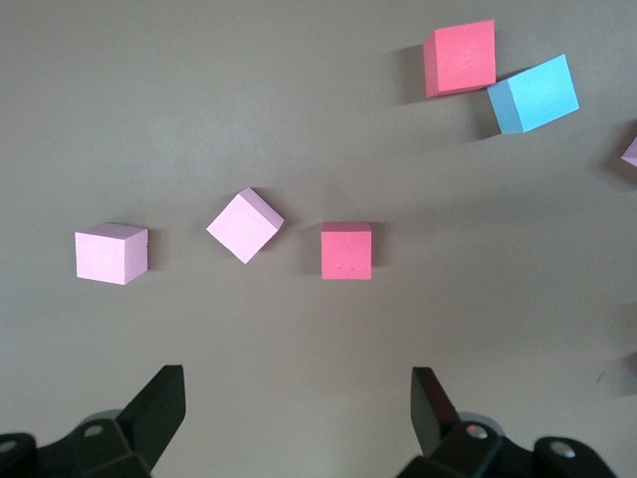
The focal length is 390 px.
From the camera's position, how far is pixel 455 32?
1.299 feet

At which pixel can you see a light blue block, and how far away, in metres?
[533,94], 0.405 metres

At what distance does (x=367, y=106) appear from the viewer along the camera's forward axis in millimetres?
474

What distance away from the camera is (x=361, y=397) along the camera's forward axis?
22.92 inches

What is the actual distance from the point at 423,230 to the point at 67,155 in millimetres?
483

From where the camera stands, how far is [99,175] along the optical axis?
0.513 meters

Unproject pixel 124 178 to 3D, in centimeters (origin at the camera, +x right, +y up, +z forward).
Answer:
(-26.3, 8.6, 51.2)

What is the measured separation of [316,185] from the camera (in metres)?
0.503

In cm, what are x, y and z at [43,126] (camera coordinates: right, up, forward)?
(-36.4, 15.2, 50.0)

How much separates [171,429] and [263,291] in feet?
1.340

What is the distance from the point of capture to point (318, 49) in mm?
460

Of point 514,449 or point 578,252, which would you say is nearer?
point 514,449

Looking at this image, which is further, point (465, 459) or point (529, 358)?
point (529, 358)

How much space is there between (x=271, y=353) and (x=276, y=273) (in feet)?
0.411

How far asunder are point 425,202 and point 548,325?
25.1cm

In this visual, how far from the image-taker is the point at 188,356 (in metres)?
0.578

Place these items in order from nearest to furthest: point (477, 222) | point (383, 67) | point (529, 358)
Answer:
point (383, 67) < point (477, 222) < point (529, 358)

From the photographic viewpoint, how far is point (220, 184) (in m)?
0.509
